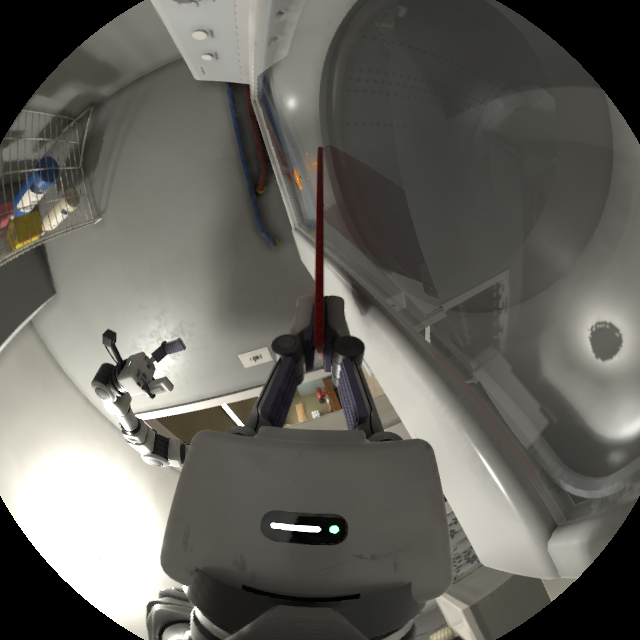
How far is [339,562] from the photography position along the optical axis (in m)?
0.025

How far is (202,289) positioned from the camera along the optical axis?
594 mm

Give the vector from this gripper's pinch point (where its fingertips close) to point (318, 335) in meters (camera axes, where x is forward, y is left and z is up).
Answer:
(-0.039, 0.001, -0.005)

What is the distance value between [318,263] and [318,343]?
0.039m

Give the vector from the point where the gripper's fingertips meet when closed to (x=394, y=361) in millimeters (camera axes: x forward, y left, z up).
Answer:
(9, -52, -27)

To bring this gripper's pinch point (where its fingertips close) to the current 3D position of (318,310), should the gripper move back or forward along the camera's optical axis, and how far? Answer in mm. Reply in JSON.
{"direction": "back", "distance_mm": 37}

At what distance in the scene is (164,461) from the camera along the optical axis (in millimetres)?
437

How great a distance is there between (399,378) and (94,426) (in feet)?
4.697

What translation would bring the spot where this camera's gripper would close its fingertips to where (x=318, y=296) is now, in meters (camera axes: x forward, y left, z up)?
(-0.035, 0.001, 0.013)

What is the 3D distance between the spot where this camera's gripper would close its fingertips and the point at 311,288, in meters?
0.563

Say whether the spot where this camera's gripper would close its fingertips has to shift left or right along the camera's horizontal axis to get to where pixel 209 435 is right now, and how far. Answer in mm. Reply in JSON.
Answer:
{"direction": "left", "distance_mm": 31}

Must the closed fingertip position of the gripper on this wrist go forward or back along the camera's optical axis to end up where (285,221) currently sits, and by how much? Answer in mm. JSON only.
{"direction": "forward", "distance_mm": 424}

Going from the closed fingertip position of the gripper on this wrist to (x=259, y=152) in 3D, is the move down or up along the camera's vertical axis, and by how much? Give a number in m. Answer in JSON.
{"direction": "up", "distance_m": 0.421}

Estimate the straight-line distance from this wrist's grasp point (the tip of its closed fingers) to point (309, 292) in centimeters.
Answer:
56.7

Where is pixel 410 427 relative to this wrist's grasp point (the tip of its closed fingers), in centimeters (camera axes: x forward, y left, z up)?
(1.7, -7.3, -8.5)

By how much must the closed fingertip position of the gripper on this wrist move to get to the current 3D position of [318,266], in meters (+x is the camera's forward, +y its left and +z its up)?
(-0.032, 0.001, 0.028)

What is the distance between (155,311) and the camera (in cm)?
57.8

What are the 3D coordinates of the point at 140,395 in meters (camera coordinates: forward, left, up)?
(0.725, 0.816, -0.343)

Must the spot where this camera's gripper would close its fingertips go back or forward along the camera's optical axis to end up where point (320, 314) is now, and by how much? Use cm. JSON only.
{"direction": "back", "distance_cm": 3.7}
